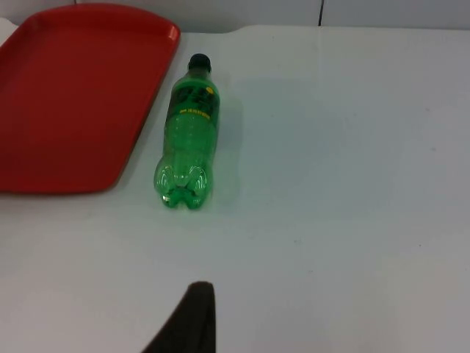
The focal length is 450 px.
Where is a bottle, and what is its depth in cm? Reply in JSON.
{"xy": [183, 172], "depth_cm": 46.2}
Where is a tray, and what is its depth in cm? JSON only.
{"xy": [84, 68], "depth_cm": 65.4}
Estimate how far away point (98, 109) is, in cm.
59.4
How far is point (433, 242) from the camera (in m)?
0.459
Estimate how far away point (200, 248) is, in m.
0.457
